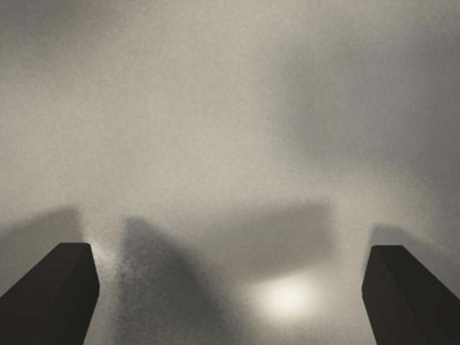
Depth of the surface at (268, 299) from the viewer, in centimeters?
11.0 cm.
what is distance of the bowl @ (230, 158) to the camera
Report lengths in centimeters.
9.6 cm.
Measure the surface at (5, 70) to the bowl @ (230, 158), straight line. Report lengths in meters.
0.052 m.
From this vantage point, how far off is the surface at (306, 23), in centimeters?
8.0 cm.
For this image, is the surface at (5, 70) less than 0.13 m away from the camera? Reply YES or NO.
YES.
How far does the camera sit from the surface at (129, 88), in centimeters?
8.7 cm.
